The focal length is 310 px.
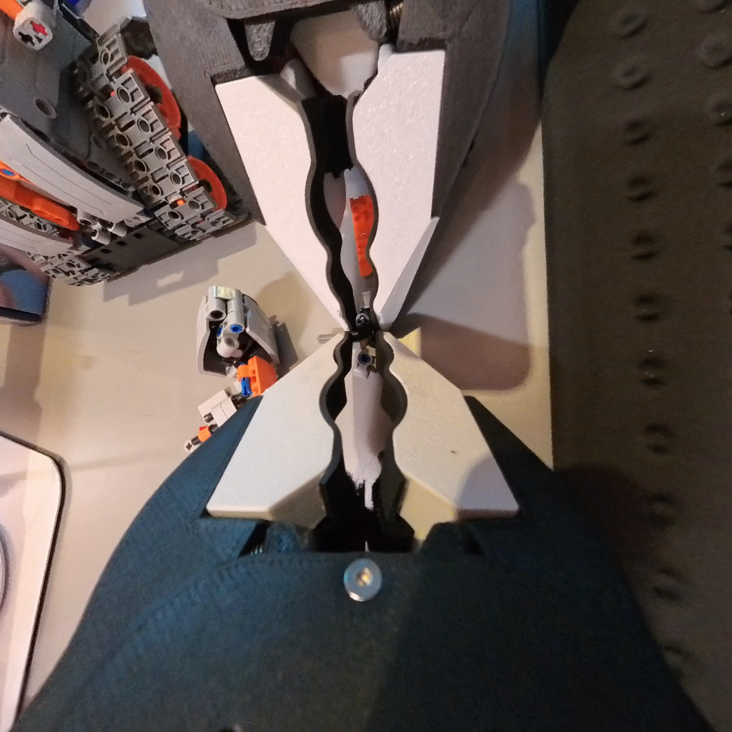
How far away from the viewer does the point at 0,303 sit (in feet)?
0.836

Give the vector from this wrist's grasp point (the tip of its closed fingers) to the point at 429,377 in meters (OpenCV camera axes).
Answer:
(0.021, 0.019, -0.050)

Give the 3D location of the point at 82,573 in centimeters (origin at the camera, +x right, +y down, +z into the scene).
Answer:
(-20.7, 15.2, 22.4)

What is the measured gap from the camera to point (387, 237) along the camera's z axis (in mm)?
110

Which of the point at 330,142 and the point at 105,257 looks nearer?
the point at 330,142

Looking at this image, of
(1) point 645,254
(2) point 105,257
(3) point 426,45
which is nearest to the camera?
(3) point 426,45

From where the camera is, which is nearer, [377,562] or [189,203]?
[377,562]

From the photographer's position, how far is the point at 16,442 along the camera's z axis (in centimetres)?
27.2

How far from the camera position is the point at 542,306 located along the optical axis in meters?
0.134

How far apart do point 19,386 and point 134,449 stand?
0.173 meters

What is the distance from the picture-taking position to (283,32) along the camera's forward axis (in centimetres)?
8.3

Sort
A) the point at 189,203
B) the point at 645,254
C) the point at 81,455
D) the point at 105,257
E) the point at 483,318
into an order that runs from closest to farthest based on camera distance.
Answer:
the point at 645,254, the point at 483,318, the point at 189,203, the point at 105,257, the point at 81,455

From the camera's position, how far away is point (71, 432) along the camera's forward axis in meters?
0.247

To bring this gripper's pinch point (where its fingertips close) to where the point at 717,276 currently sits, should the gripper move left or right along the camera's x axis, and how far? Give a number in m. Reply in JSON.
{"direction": "right", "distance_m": 0.112}

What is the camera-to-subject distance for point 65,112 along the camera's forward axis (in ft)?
0.480

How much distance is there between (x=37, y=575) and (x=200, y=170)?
32.3cm

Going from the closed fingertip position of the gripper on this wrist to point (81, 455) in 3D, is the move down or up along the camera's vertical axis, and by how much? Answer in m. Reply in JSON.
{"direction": "down", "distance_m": 0.086}

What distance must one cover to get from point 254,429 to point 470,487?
55mm

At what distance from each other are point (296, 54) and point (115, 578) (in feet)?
0.465

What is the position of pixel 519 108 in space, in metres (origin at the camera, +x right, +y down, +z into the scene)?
(0.073, -0.123, 0.147)

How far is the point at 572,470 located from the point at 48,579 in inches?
14.45

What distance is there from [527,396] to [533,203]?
3.47 inches

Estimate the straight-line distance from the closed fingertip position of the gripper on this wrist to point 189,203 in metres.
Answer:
0.126

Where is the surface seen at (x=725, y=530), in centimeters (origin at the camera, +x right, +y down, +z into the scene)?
(10.7, 4.9, 9.1)

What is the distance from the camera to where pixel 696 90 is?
0.344 feet

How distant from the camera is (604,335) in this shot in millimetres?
109

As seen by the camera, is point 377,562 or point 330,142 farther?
point 330,142
